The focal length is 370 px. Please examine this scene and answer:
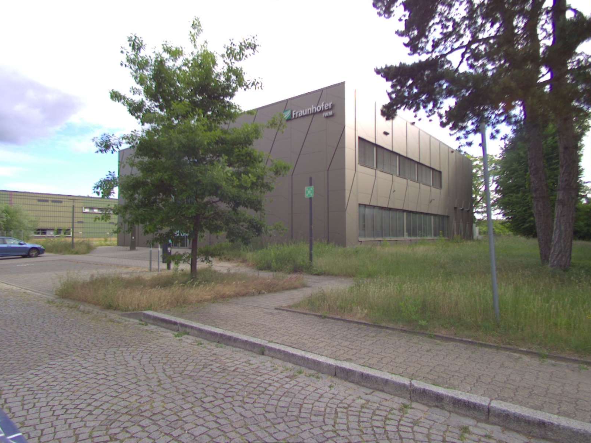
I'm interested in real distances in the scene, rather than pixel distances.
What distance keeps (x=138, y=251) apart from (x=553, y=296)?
28745 millimetres

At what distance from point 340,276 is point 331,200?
9.63 meters

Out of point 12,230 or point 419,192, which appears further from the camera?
point 12,230

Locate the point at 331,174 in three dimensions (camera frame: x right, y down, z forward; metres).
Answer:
(2.14, -2.72, 21.90)

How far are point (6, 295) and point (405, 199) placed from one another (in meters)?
25.0

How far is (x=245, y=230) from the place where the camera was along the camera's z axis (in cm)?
1079

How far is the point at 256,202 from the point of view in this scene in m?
9.28

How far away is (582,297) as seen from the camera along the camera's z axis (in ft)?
19.2

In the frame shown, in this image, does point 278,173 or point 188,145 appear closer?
point 188,145

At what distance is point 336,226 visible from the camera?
2163 cm

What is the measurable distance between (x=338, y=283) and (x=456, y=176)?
33313 millimetres

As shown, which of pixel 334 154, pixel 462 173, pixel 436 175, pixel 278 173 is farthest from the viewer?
pixel 462 173

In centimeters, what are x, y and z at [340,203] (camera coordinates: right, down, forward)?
(260, -99, 2146)

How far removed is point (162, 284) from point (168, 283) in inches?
8.5

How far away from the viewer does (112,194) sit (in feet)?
26.1

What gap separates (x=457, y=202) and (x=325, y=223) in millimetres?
23173

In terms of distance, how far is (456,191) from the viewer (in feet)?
130

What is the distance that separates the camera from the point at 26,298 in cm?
912

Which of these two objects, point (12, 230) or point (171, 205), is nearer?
point (171, 205)

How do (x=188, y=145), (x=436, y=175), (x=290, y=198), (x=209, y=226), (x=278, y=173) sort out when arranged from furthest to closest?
(x=436, y=175) > (x=290, y=198) > (x=278, y=173) > (x=209, y=226) > (x=188, y=145)

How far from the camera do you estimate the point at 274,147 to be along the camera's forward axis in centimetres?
2468

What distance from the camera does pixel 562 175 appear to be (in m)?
11.2

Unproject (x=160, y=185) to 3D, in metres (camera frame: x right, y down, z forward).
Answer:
(-3.63, -0.95, 9.70)
